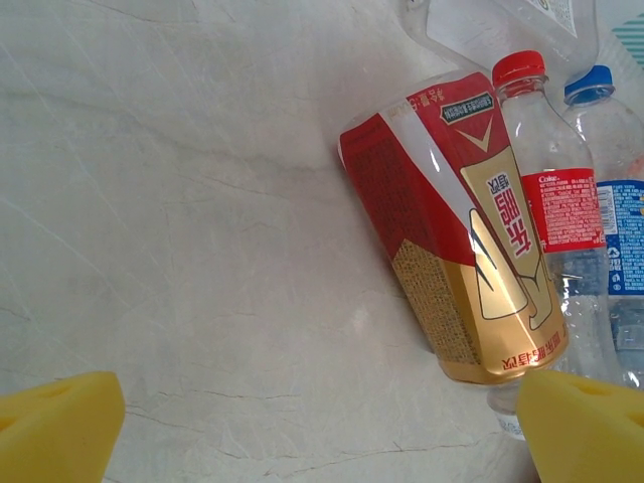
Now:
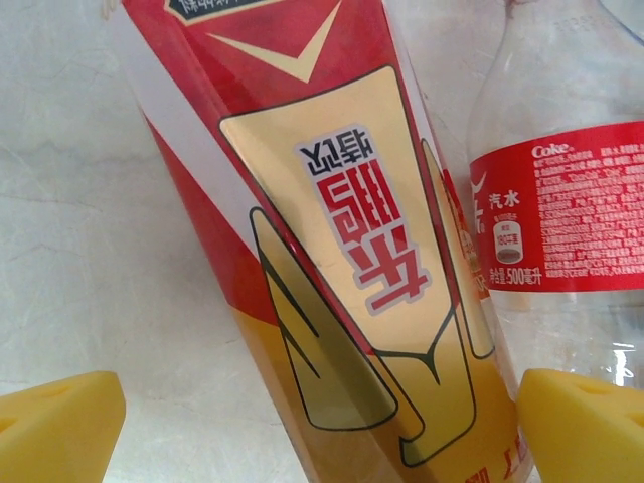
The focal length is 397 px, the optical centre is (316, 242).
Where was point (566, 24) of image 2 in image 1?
[538, 113]
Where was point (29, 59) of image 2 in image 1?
[248, 100]
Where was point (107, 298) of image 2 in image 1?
[297, 260]
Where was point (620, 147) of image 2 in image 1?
[578, 179]
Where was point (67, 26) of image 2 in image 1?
[268, 81]
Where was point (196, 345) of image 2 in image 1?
[348, 294]
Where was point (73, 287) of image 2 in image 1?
[278, 251]
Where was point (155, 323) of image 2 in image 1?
[325, 278]
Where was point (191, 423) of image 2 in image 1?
[348, 346]
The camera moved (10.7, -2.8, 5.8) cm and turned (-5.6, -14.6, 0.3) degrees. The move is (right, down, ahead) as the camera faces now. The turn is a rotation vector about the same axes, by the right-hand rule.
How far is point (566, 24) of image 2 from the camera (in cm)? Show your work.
In image 1: (538, 113)
Lens distortion: small
Without the rotation = (538, 113) rotated by (5.6, 14.6, -0.3) degrees = (711, 33)
Disparity in x = 711 - 566 = 145 px
Pixels from centre = 711 - 316 = 395 px
Depth = (focal length × move right - pixels from centre × move ahead) / disparity = (397 × 10.7 - 395 × 5.8) / 145 = (4247.9 - 2291) / 145 = 1956.9 / 145 = 13.5 cm
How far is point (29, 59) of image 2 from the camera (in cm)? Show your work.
In image 1: (248, 100)
Lens distortion: small
Without the rotation = (248, 100) rotated by (5.6, 14.6, -0.3) degrees = (348, 56)
Disparity in x = 348 - 29 = 319 px
Pixels from centre = 348 - 316 = 32 px
Depth = (focal length × move right - pixels from centre × move ahead) / disparity = (397 × 10.7 - 32 × 5.8) / 319 = (4247.9 - 185.6) / 319 = 4062.3 / 319 = 12.7 cm
